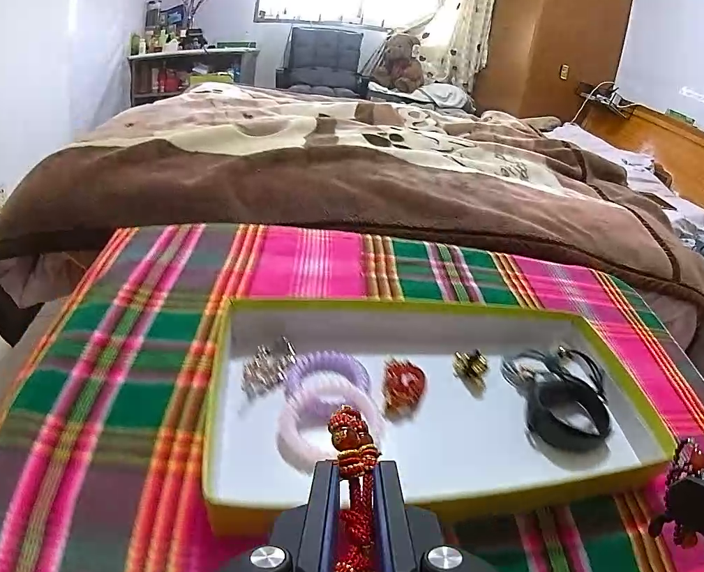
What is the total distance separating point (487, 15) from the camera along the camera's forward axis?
2.359 metres

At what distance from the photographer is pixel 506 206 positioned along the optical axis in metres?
0.831

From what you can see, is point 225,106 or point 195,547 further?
point 225,106

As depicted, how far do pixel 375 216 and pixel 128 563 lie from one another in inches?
25.94

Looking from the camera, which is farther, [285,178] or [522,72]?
[522,72]

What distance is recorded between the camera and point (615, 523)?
19.0 cm

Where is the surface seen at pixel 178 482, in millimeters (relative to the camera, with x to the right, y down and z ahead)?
(-90, 96, 188)

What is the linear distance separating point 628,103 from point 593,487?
2.242m

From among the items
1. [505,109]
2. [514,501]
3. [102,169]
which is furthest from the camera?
[505,109]

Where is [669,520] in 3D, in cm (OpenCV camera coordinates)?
(13.0, 8.7, 11.8)

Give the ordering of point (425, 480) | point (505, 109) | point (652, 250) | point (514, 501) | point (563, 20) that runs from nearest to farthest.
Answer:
point (514, 501), point (425, 480), point (652, 250), point (563, 20), point (505, 109)

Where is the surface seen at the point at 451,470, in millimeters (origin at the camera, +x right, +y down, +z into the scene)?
(55, 100, 216)

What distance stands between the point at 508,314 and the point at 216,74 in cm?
253.8

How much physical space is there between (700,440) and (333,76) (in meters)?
2.692

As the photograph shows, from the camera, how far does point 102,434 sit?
204mm

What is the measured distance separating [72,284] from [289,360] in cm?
73.8

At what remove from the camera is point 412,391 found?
257 millimetres

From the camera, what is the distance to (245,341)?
281mm

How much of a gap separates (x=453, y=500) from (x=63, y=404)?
231 mm

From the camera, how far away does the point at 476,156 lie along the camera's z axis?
1133 mm

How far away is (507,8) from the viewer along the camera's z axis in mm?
2145

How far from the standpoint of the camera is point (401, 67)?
8.270 ft

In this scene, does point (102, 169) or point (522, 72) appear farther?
point (522, 72)
